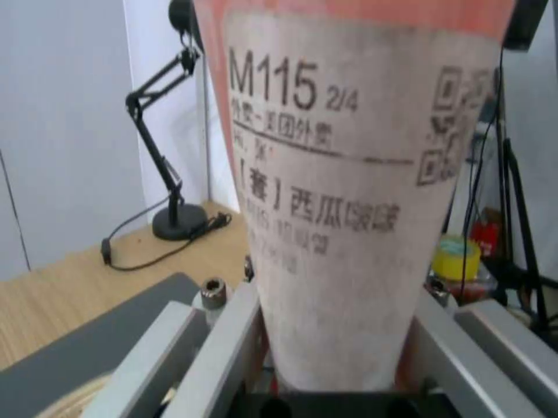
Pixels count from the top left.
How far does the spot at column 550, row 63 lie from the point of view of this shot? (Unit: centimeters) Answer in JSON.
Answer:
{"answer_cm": 191.4}
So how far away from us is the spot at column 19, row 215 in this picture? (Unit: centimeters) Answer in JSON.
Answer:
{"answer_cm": 87.5}
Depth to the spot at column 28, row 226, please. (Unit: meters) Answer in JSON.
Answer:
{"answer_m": 0.896}
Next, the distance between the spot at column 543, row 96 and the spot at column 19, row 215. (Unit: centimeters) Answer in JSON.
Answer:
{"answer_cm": 298.7}
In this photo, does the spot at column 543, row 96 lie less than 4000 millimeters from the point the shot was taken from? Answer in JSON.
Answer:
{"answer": true}
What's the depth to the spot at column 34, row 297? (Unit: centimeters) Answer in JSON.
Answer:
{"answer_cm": 53.9}
